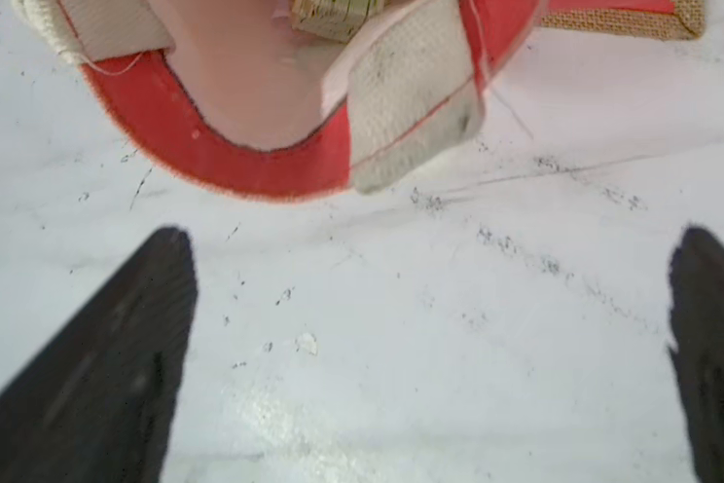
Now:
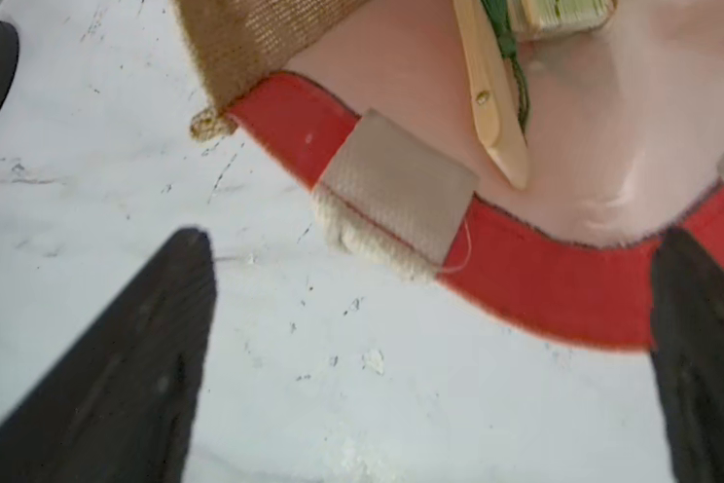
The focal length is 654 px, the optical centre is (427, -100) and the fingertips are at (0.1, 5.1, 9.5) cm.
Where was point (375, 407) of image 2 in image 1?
[309, 384]
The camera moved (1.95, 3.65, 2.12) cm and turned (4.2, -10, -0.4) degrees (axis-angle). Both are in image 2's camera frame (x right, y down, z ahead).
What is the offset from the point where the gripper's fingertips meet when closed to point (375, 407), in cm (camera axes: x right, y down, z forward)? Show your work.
Same point in image 1: (309, 384)
Lens distortion: small, but non-square pixels can throw off triangulation
Estimated depth ≈ 29.7 cm
Right of the camera ≈ -2.3 cm
Down from the camera ≈ 21.5 cm
Offset = (right, down, depth) - fingertips = (-2.3, 21.5, 29.7) - (0.1, 5.1, 9.5) = (-2.4, 16.4, 20.2) cm
Between the fingers? no
